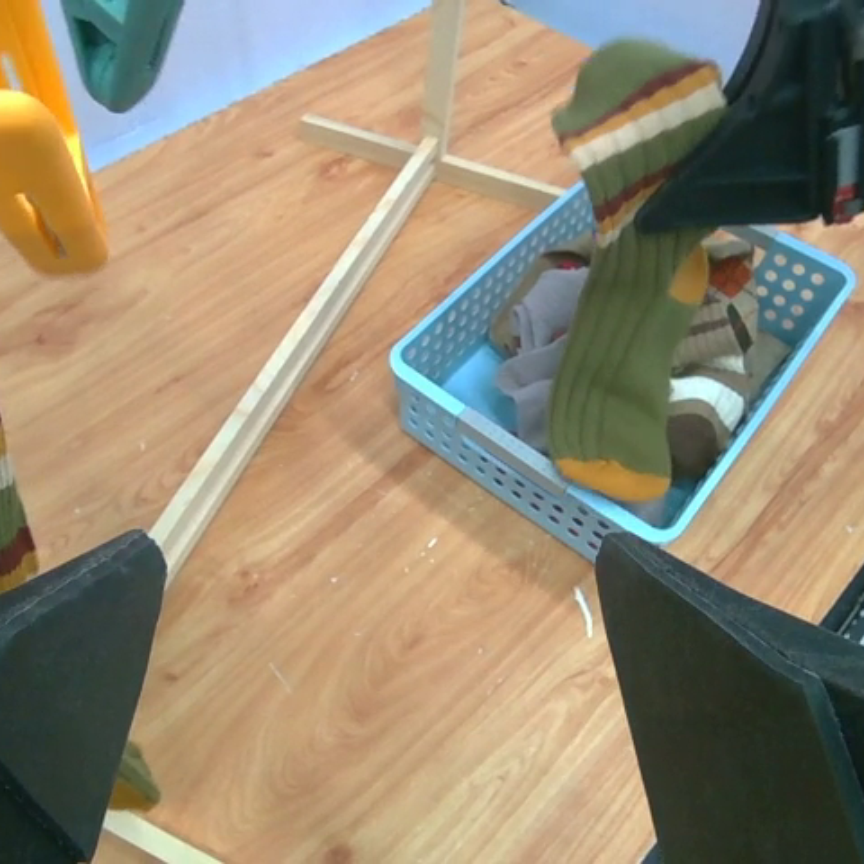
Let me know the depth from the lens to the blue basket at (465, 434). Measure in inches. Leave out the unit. 19.5
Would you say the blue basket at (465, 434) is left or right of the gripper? right
